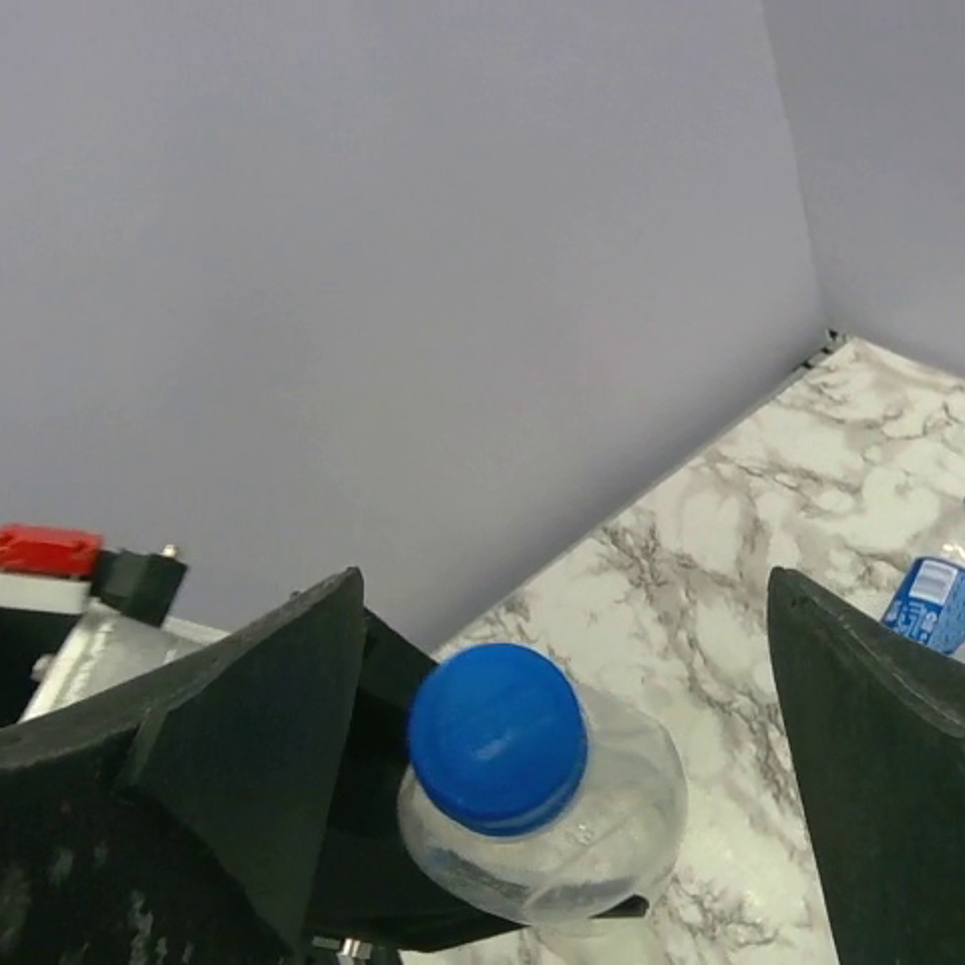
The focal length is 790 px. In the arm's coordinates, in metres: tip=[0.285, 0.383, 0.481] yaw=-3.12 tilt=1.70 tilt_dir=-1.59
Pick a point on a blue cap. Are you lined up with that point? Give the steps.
Blue cap: pixel (495, 718)
Where the gripper would land, going straight down: (653, 756)
Error right in the picture ≈ -0.013 m
Error up in the picture ≈ -0.024 m (as if seen from straight overhead; perspective puts the point's pixel above the landing spot)
Picture right, in the arm's axes = (cos(yaw), sin(yaw)) = (cos(-3.12), sin(-3.12)) = (-1.000, -0.022)
Picture up, in the arm's axes = (-sin(yaw), cos(yaw)) = (0.022, -1.000)
Move = error right · picture right + error up · picture up = -0.013 · (-1.000, -0.022) + (-0.024) · (0.022, -1.000) = (0.012, 0.024) m
Goal = tip + move = (0.285, 0.383) + (0.012, 0.024) = (0.297, 0.407) m
Distance to move = √(0.012² + 0.024²) = 0.027 m
Lined up (within 0.02 m)? 0.027 ≥ 0.02, so no
